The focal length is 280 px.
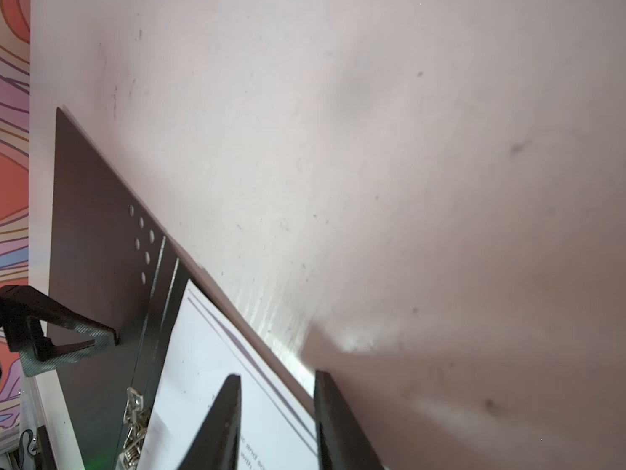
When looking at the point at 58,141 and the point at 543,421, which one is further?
the point at 58,141

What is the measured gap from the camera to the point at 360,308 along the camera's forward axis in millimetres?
92

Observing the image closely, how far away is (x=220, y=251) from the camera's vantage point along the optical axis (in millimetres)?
128

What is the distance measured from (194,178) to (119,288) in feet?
0.412

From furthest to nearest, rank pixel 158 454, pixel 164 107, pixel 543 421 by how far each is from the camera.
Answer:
pixel 158 454 → pixel 164 107 → pixel 543 421

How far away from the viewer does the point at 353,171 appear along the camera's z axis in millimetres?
88

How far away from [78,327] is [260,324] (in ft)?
0.610

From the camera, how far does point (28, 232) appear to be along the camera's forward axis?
450 mm

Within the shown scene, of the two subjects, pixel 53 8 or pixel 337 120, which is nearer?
pixel 337 120

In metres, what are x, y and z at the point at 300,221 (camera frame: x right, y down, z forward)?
(-0.005, -0.005, 0.101)

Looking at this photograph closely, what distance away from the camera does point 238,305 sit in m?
0.124

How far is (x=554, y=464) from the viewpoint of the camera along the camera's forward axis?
7.0 centimetres

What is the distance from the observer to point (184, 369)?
0.498 ft

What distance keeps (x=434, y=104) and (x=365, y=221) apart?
33mm

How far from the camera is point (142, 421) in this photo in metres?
0.185

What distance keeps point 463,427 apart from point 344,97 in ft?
0.297

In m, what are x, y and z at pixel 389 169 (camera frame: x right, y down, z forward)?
(0.021, -0.017, 0.083)

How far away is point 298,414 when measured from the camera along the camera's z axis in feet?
0.355

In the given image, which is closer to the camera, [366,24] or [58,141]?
[366,24]

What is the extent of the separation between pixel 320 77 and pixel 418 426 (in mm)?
102

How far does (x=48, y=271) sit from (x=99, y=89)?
290 mm

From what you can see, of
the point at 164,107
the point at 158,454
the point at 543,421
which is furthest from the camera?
the point at 158,454

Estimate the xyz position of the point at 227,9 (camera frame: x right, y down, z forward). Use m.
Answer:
(-0.036, -0.089, 0.113)
